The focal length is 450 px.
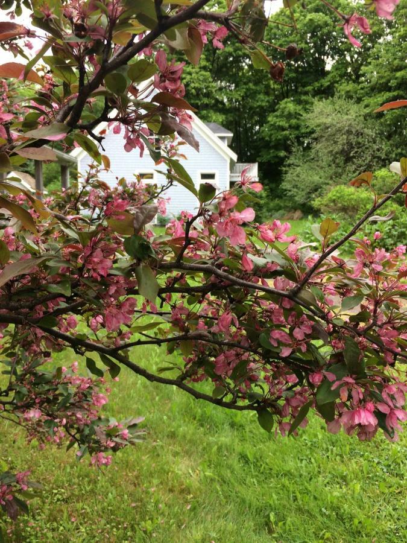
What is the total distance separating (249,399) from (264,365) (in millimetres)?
130

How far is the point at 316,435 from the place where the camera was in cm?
274

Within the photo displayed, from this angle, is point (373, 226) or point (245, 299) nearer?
point (245, 299)

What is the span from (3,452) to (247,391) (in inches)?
81.6

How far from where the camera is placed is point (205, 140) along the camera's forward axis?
1662cm

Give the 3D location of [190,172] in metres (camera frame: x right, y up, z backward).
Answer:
(-0.47, 3.69, -16.64)

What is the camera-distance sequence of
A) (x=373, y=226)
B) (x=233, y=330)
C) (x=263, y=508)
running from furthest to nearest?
(x=373, y=226)
(x=263, y=508)
(x=233, y=330)

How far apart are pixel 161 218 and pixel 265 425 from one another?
1376 cm

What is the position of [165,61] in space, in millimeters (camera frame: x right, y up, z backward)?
(-67, 368, -786)

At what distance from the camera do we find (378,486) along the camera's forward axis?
230cm

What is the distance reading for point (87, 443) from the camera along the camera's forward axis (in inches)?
73.7

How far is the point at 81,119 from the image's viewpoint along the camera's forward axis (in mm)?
1043

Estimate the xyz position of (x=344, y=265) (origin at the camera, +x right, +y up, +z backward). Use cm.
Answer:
(32, 1, -101)

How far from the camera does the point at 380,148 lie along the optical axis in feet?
58.0

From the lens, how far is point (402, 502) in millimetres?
2170

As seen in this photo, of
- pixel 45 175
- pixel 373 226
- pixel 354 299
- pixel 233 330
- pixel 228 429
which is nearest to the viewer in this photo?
pixel 354 299

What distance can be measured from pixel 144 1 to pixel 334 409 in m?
0.83

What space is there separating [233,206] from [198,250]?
31 cm

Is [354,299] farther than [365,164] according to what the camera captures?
No

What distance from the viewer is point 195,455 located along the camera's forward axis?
2.55 m

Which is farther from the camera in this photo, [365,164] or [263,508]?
[365,164]

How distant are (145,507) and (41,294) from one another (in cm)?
153

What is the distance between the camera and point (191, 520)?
205 centimetres
